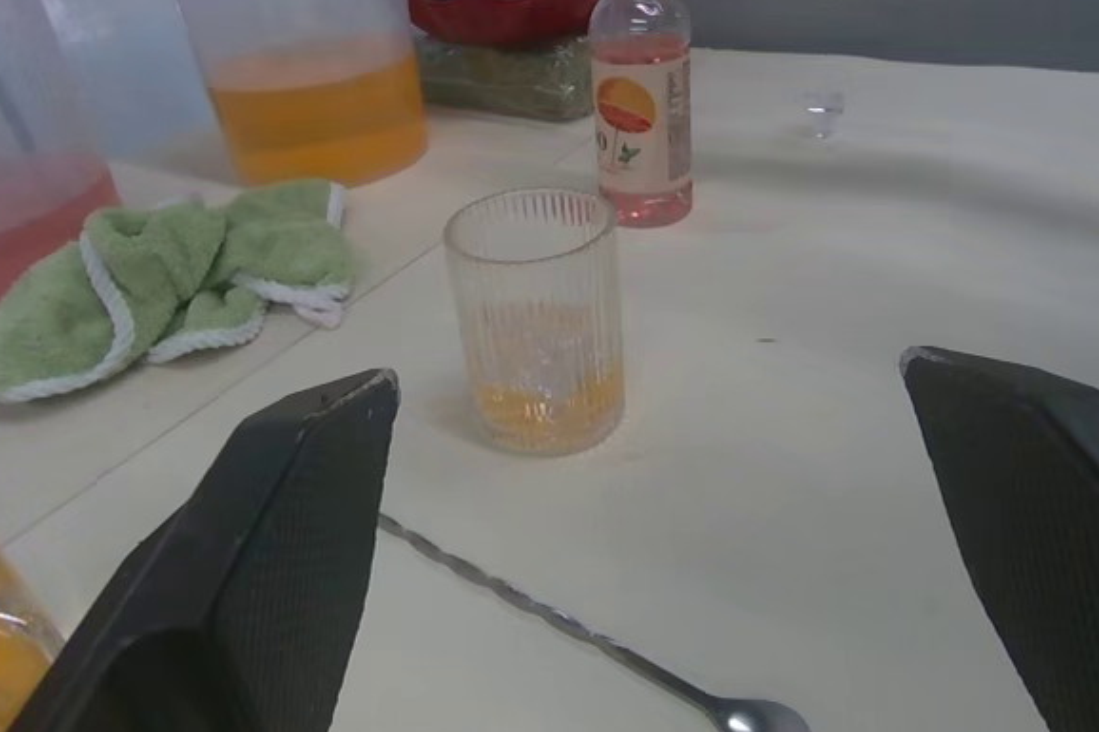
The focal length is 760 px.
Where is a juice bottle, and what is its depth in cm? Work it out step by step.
Position in the image: (641, 21)
Edge pixels: (594, 53), (689, 51)
Size in pixels = sqrt((689 - 594)^2 + (53 - 51)^2) = 95 px
Real size ≈ 5.5 cm
Distance from the camera = focal length * real size / size in pixels = 760 * 5.5 / 95 = 44.0 cm
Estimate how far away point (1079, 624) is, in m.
0.07
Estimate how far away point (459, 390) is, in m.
0.36
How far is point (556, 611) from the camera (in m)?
0.25
